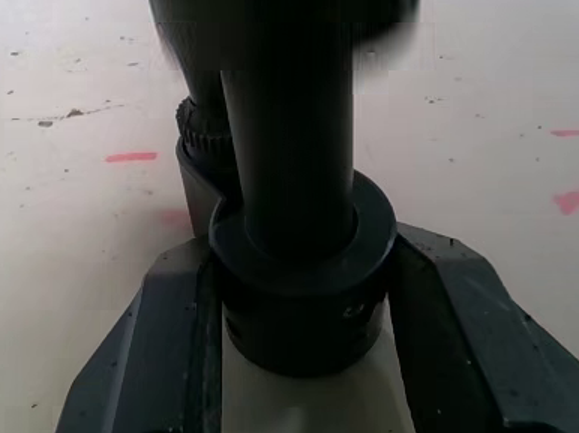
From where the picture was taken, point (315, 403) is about 3.9 inches away.
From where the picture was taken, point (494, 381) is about 2.5 inches away.
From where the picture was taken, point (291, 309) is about 3.3 inches away.
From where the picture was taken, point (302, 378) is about 3.9 inches away.
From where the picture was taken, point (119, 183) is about 5.0 inches away.
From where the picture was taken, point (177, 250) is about 3.5 inches away.
